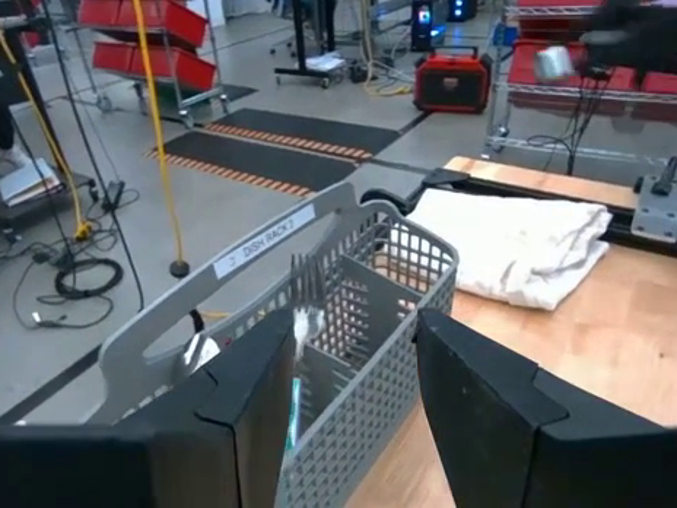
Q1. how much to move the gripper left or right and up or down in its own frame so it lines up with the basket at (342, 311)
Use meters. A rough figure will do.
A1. right: 0.01 m; down: 0.15 m

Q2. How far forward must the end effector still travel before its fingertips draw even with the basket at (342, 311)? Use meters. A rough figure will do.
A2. around 0.30 m

